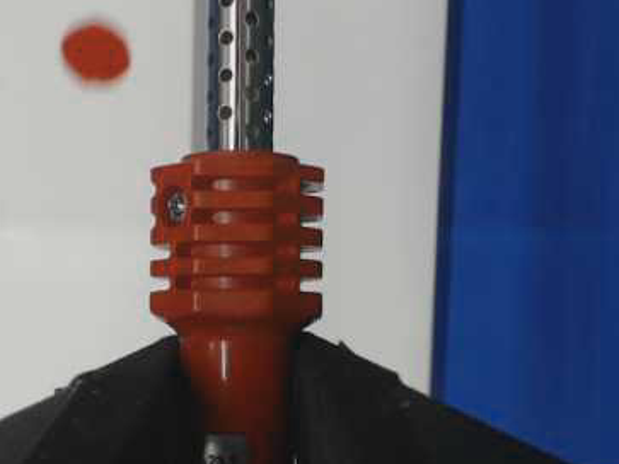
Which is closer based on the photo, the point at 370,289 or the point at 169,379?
the point at 169,379

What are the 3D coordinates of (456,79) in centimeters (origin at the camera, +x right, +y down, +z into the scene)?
(4.6, -4.8, 36.0)

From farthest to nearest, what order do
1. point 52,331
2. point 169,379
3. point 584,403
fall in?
1. point 584,403
2. point 52,331
3. point 169,379

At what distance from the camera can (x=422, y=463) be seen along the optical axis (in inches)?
3.63

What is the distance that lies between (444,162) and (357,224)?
3.5 cm

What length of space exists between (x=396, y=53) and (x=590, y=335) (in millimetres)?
120

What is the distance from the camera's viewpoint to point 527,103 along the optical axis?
1.207 ft

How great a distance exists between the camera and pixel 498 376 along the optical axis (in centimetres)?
38.0

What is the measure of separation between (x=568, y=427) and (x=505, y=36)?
0.14 meters

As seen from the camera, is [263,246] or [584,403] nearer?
[263,246]

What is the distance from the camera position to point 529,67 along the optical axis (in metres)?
0.37

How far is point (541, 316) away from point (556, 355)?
0.02 meters

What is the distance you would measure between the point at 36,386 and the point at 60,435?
0.799ft

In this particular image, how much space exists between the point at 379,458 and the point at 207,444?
57 millimetres

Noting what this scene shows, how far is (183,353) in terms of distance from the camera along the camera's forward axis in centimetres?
15.1

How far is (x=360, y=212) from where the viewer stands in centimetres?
35.6

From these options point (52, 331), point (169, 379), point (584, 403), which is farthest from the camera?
point (584, 403)

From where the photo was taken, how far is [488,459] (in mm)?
94

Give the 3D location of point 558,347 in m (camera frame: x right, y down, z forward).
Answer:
(0.085, 0.040, 0.385)

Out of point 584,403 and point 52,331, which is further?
point 584,403

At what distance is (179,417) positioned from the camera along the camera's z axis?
0.488 ft

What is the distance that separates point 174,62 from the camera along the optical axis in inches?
12.92

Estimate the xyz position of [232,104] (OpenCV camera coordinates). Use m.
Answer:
(-0.011, -0.017, 0.154)
